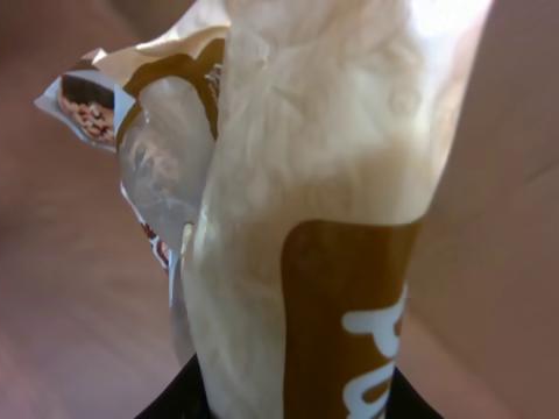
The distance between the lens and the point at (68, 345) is 39.8 cm.
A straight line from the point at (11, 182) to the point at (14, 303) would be 15.3 cm long.
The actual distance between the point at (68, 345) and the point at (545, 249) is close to 48.9 cm.
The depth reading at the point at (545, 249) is 35.2 cm.
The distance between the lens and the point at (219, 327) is 6.4 cm.
